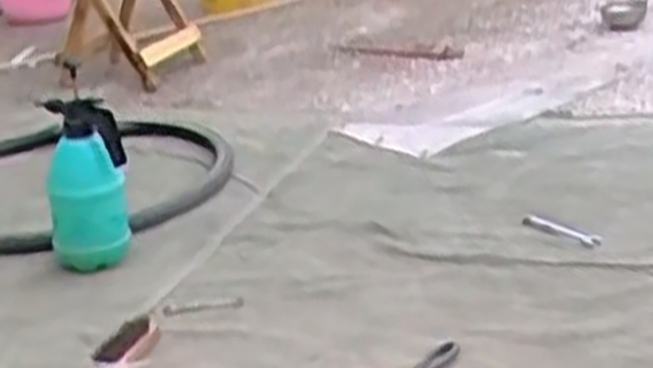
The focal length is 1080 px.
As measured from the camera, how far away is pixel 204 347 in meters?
1.532

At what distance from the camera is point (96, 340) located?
1.555 metres

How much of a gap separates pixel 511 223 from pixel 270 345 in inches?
19.62

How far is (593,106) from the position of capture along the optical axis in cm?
239.6

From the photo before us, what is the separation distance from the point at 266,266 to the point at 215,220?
8.26 inches

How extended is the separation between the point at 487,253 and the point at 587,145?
1.961 ft

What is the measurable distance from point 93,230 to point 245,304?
1.013 ft

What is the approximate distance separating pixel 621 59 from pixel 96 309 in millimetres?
1525

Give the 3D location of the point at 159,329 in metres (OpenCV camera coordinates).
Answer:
(-0.241, 0.210, 1.571)

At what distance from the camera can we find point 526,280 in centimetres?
159.6

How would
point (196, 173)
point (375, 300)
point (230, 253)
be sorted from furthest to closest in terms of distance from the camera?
point (196, 173), point (230, 253), point (375, 300)

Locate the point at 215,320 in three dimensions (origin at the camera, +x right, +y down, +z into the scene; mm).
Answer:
(-165, 203, 1615)

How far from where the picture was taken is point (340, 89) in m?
2.732

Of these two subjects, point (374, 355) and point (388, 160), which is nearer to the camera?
point (374, 355)

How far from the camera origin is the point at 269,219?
1.920 meters

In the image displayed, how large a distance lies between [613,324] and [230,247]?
0.670 m

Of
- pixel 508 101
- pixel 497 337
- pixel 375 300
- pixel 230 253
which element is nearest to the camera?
pixel 497 337

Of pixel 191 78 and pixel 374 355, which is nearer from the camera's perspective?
pixel 374 355

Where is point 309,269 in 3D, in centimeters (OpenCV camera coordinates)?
(-2.6, 13.4, 170.2)

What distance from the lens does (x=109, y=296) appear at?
1717 mm

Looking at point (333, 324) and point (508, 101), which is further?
point (508, 101)

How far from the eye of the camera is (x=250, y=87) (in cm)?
275.0

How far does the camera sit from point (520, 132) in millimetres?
2301
